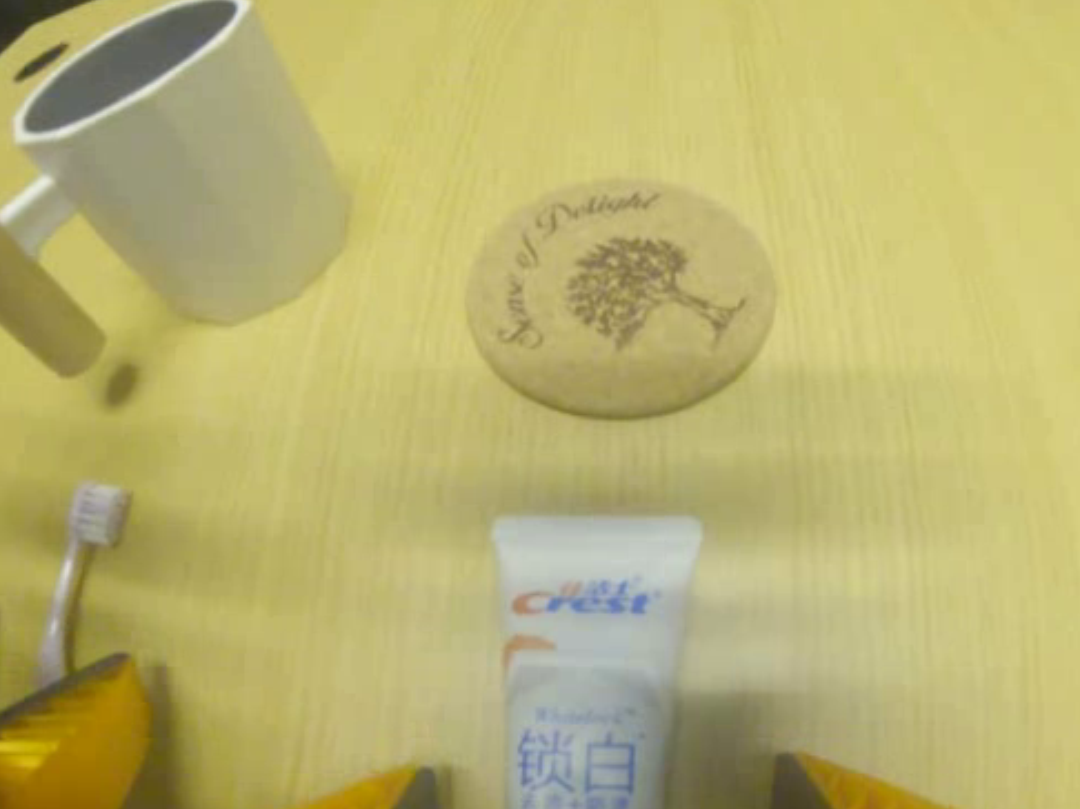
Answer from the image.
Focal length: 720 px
Query: what depth is the round coaster at
Report lengths in mm. Just the number.
Result: 192
Query: what depth is the cup at
Report lengths in mm. Just the number.
Result: 128
Query: what depth is the toothbrush at
Report lengths in mm. Just the number.
Result: 173
Query: what depth is the toothpaste at
Report lengths in mm. Just the number.
Result: 151
Query: how wide the round coaster is in mm? Just the number.
Result: 85
